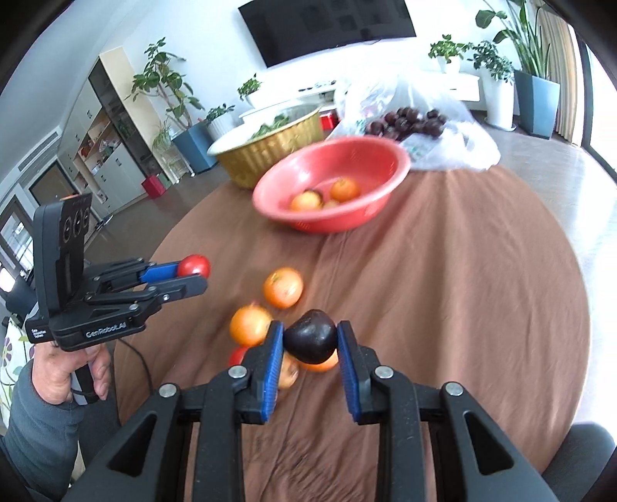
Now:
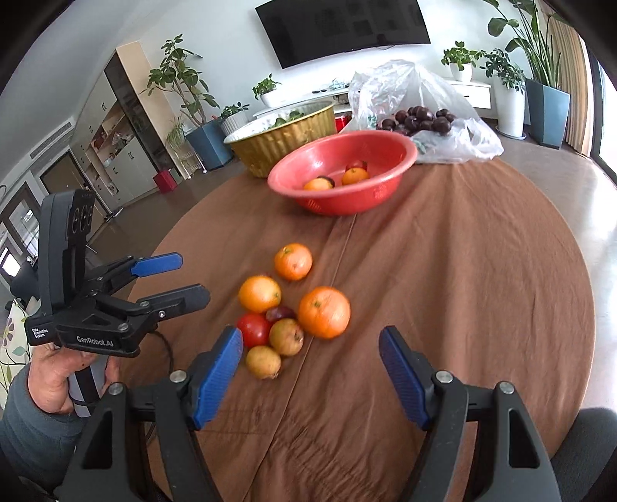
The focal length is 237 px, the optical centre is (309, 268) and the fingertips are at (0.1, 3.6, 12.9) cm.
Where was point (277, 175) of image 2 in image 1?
[263, 191]
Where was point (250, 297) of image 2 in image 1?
[241, 331]
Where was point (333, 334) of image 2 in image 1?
[327, 367]
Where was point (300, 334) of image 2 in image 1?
[295, 368]
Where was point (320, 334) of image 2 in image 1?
[314, 368]
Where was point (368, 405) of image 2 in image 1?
[363, 433]
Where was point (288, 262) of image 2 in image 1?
[277, 289]
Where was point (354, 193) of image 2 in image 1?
[345, 214]
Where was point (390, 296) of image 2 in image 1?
[384, 322]
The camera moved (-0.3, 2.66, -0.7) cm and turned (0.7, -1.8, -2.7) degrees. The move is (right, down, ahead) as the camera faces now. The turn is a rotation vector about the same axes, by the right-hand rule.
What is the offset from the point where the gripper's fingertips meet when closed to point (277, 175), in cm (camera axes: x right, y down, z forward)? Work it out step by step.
In image 1: (263, 191)
Lens distortion: too large to triangulate
Estimated depth ≈ 30.1 cm
Right of the camera ≈ -4.3 cm
Down from the camera ≈ -12.6 cm
From the fingertips = (right, down, depth) - fingertips = (-4.3, -12.6, 30.1) - (0.1, 3.6, 12.9) = (-4.4, -16.2, 17.2) cm
Between the fingers? no
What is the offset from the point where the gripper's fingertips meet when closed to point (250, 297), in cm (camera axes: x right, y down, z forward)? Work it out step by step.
In image 1: (241, 331)
Lens distortion: small
Corrected for the turn = (241, 331) rotated by (-0.7, 1.8, 2.7) degrees = (246, 330)
Parallax in y = 330 - 297 = 33 px
Pixels from centre = 330 - 268 = 62 px
Depth = (focal length * move down - pixels from centre * move ahead) / parallax = (237 * 2.66 - 62 * (-0.7)) / 33 = (630.42 - (-43.4)) / 33 = 673.82 / 33 = 20.4 cm
Right of the camera ≈ -5.2 cm
Down from the camera ≈ 2.6 cm
From the fingertips = (right, down, depth) - fingertips = (-5.2, 2.6, 20.4) - (0.1, 3.6, 12.9) = (-5.3, -1.0, 7.5) cm
Between the fingers? no
